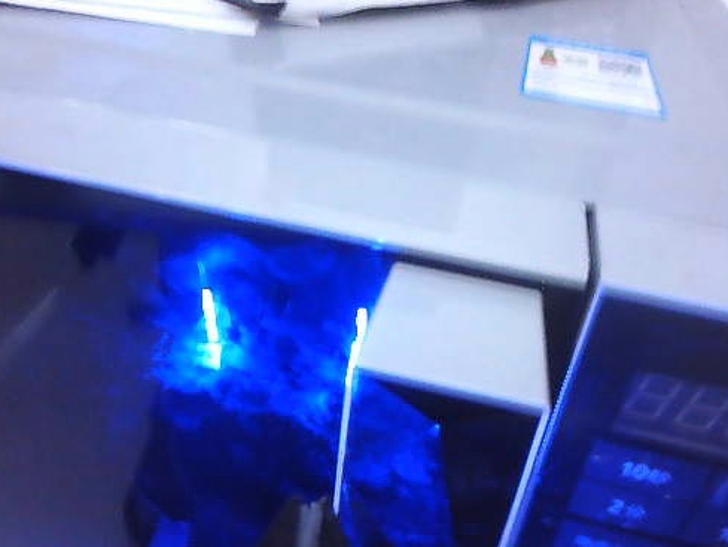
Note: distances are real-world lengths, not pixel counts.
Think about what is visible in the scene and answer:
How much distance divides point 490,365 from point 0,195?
0.122 m

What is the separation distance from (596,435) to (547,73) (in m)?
0.125

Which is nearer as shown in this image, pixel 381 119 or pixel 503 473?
pixel 503 473

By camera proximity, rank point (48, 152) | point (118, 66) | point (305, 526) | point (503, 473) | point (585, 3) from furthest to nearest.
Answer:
1. point (585, 3)
2. point (118, 66)
3. point (48, 152)
4. point (503, 473)
5. point (305, 526)

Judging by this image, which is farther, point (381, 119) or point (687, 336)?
point (381, 119)

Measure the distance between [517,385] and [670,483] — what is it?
0.072 m

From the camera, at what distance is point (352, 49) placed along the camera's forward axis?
0.757 ft

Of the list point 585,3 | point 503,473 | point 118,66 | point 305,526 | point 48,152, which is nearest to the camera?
point 305,526

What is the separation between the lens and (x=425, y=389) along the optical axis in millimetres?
122

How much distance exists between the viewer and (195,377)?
0.181 meters

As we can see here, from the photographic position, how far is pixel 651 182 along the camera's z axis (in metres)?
0.173

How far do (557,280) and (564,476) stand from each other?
6.0 cm

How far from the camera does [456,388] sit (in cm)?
12.1

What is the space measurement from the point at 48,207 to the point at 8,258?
23mm

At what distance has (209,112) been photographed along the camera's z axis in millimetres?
185

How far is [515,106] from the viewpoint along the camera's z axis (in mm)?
205

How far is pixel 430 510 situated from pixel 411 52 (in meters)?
0.158

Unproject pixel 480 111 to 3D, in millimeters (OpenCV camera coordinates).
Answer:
(35, -48, 200)

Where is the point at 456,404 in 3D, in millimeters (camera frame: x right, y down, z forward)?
(17, 23, 122)

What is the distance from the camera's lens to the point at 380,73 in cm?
21.7

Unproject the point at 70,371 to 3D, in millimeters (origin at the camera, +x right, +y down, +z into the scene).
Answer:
(-82, 27, 193)

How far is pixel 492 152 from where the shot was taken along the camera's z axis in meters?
0.180
